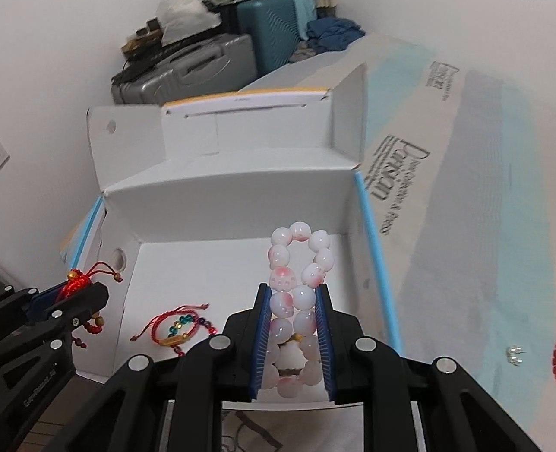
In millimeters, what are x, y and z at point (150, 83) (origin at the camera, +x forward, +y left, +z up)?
(562, 337, 368)

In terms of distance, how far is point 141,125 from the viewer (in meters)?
0.408

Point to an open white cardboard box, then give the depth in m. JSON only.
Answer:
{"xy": [227, 201], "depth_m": 0.326}

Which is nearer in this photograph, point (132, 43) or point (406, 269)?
point (406, 269)

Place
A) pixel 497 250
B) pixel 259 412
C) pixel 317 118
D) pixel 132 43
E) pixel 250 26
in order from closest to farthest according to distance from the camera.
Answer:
pixel 259 412 → pixel 497 250 → pixel 317 118 → pixel 132 43 → pixel 250 26

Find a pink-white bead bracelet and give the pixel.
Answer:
[295,275]

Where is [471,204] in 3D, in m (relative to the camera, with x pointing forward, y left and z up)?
(0.385, -0.345, 0.040)

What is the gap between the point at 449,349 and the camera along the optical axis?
0.825 feet

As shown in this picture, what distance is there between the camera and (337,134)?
0.437m

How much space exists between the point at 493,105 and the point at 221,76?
0.881m

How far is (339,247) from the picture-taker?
0.359 metres

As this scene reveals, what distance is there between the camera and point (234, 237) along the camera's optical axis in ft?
1.255

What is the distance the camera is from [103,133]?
0.309m

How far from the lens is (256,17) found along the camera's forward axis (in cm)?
69.4

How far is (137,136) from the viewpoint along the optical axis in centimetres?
39.6

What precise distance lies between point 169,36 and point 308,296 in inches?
32.99

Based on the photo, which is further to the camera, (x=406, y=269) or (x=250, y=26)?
(x=250, y=26)

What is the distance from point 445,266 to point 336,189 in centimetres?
19.6

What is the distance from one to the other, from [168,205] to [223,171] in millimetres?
96
